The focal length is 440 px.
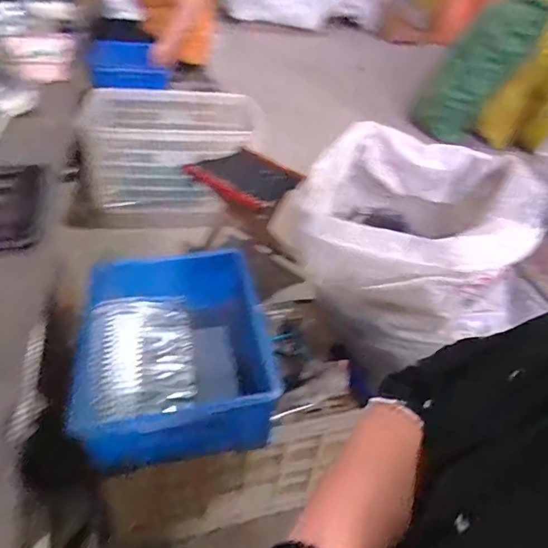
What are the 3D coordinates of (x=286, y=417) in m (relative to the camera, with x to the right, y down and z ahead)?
(0.020, 0.234, 0.718)

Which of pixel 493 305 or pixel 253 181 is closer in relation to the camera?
pixel 493 305

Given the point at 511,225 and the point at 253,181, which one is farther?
the point at 253,181

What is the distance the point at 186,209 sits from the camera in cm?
169.1

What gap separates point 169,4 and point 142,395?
2.309 m

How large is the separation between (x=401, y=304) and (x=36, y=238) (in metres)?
0.473

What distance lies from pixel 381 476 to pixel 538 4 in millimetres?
2445

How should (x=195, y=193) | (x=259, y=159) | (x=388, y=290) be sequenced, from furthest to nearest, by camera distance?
(x=195, y=193), (x=259, y=159), (x=388, y=290)

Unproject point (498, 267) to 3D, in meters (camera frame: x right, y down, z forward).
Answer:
(0.325, -0.010, 0.638)

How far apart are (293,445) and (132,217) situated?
4.188 ft

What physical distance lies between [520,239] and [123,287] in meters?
0.645

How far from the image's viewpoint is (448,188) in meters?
0.789

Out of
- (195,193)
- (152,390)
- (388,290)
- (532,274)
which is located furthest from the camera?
(195,193)

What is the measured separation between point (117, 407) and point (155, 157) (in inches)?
44.24

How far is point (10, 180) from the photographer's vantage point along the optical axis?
45.7 centimetres

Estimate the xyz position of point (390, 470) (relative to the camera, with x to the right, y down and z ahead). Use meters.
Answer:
(0.079, 0.133, 0.299)

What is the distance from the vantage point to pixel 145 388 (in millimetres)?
693

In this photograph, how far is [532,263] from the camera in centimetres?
76.9

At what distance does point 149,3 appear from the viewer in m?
2.336

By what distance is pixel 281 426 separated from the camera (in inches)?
28.21

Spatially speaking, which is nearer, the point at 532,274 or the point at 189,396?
the point at 189,396

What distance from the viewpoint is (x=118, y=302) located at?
0.776m

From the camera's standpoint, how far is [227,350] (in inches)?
31.92
